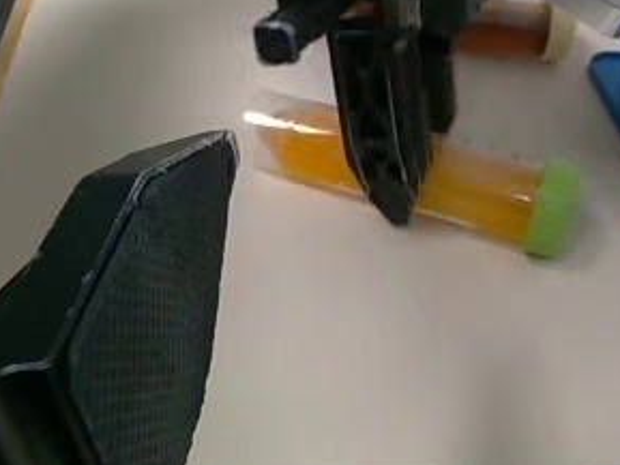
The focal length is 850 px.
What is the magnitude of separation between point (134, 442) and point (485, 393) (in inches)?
6.72

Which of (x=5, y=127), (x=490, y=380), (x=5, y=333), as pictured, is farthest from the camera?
(x=5, y=127)

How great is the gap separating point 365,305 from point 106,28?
0.569ft

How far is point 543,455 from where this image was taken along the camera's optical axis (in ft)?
0.716

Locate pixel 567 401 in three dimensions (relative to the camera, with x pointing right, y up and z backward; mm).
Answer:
(71, -47, -230)

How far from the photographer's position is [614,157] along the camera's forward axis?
31.4 centimetres

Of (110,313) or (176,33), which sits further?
(176,33)

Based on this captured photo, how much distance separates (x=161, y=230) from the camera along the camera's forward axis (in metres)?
0.082

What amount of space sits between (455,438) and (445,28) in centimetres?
11.2

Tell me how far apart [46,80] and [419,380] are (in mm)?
182

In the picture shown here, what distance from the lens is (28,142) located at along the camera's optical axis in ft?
0.974

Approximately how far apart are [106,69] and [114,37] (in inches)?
0.94

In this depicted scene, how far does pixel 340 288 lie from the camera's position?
0.255m

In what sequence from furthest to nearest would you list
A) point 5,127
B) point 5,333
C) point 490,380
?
point 5,127
point 490,380
point 5,333

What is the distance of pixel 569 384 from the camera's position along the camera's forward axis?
23.5cm

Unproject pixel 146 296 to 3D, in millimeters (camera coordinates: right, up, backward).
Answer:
(-14, -5, -78)

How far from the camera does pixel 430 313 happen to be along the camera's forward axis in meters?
0.250

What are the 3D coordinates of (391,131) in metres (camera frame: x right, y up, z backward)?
(0.025, 0.030, -0.249)

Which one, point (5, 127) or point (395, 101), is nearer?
point (395, 101)

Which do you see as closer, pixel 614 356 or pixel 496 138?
pixel 614 356

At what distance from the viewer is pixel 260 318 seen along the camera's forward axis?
245 millimetres

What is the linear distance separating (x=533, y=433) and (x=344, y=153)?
10.8 cm

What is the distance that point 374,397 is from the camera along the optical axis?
0.228 meters
